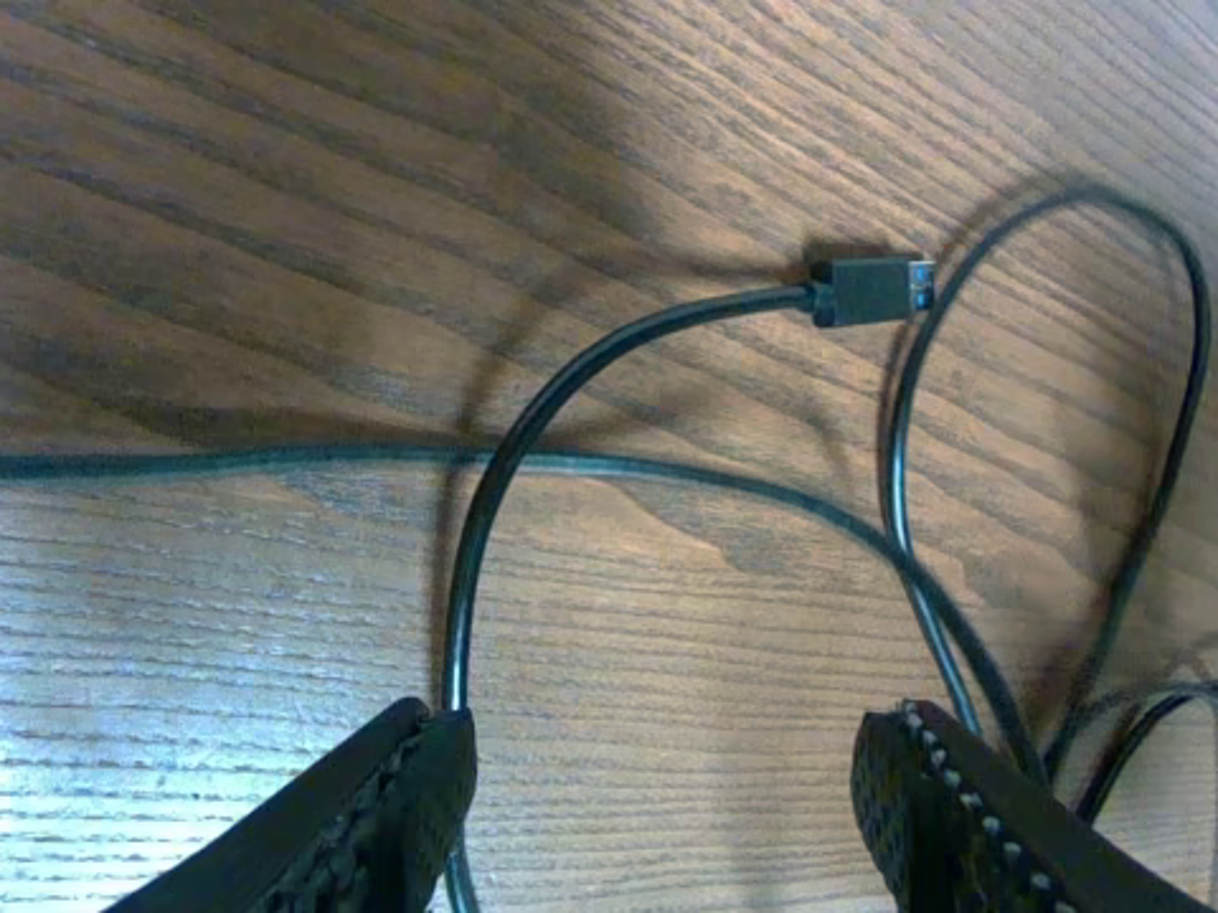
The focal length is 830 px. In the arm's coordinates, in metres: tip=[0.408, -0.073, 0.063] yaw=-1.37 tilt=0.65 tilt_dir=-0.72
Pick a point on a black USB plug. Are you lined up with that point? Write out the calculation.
Black USB plug: at (871, 290)
Where the gripper would land if lowered vertically: (469, 610)
Gap right in the image ≈ 0.094 m
Gap up in the image ≈ 0.065 m
Image right, in the arm's axes = (cos(yaw), sin(yaw)) = (cos(-1.37), sin(-1.37)) = (0.199, -0.980)
Image up, in the arm's axes = (-sin(yaw), cos(yaw)) = (0.980, 0.199)
Move = gap right · image right + gap up · image up = 0.094 · (0.199, -0.980) + 0.065 · (0.980, 0.199) = (0.082, -0.079) m
New position = tip + move = (0.408, -0.073) + (0.082, -0.079) = (0.490, -0.152) m
Distance to move = √(0.082² + (-0.079)²) = 0.114 m
Lined up (within 0.02 m)? 0.114 ≥ 0.02, so no
